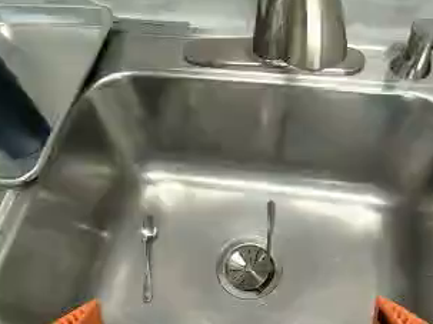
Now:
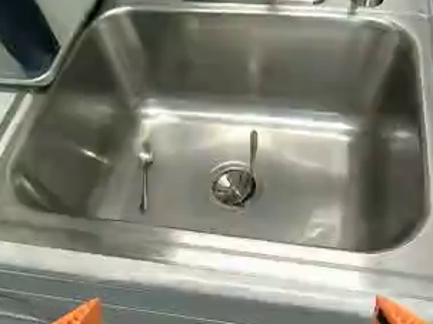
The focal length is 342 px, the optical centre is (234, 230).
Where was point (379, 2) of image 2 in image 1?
[425, 74]
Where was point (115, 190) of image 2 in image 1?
[114, 274]
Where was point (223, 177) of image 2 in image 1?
[236, 254]
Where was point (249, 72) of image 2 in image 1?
[268, 140]
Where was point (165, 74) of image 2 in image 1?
[170, 138]
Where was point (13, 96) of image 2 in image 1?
out of view
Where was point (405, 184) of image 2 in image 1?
out of view
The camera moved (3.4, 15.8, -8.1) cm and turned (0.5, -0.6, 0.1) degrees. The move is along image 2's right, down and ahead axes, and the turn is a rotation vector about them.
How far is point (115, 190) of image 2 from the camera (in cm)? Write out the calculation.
Match in image 1: (114, 274)
Lens distortion: small
Without the rotation = (114, 274) rotated by (-0.5, 0.6, -0.1) degrees = (118, 277)
Parallax in y = 277 − 190 = 87 px
Pixels from centre = 277 − 230 = 47 px
Depth = (focal length × move down − pixels from centre × move ahead) / parallax = (342 × 15.8 − 47 × (-8.1)) / 87 = (5403.6 − (-380.7)) / 87 = 5784.3 / 87 = 66.5 cm
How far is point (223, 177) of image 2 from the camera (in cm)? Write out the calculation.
Match in image 1: (236, 254)
Lens distortion: small
Without the rotation = (236, 254) rotated by (-0.5, 0.6, -0.1) degrees = (240, 257)
Parallax in y = 257 − 177 = 80 px
Pixels from centre = 257 − 230 = 27 px
Depth = (focal length × move down − pixels from centre × move ahead) / parallax = (342 × 15.8 − 27 × (-8.1)) / 80 = (5403.6 − (-218.7)) / 80 = 5622.3 / 80 = 70.3 cm
